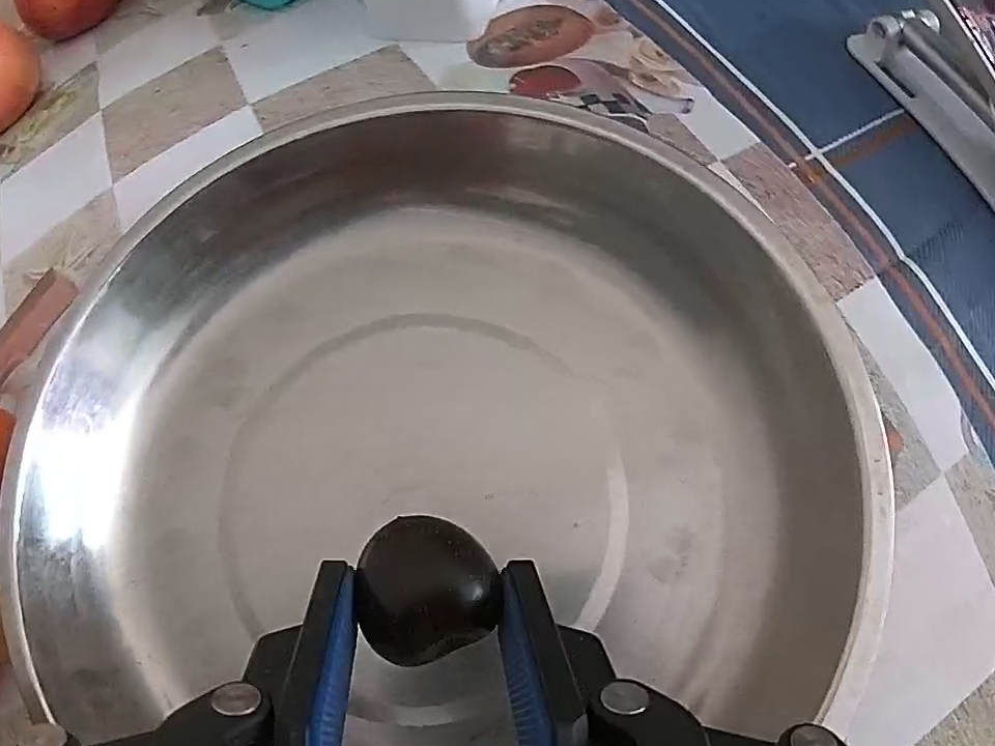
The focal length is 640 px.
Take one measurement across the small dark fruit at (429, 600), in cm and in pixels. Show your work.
Physical span ≈ 2.7 cm
Edge pixels: (390, 522), (454, 650)
Span in the image = √((454 - 390)² + (650 - 522)²) = 143 px
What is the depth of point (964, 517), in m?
0.131
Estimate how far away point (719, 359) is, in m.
0.156
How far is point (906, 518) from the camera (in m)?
0.136
